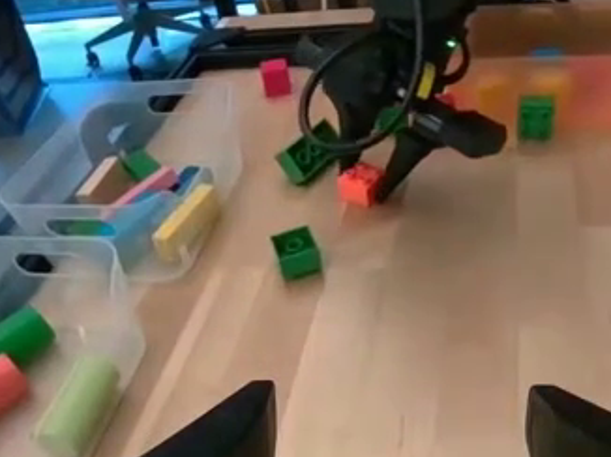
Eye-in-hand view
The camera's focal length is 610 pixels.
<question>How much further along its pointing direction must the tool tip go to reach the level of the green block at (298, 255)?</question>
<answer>Close to 344 mm.</answer>
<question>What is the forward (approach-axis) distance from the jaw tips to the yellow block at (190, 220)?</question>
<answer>398 mm ahead.</answer>
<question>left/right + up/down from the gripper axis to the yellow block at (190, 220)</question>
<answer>Move the gripper 128 mm left and 47 mm down.</answer>
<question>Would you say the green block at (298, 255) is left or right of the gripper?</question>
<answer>From what I can see, left.</answer>
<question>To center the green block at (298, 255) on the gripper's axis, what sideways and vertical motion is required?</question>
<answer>To center the green block at (298, 255) on the tool axis, the gripper moves 36 mm left and 63 mm down.</answer>
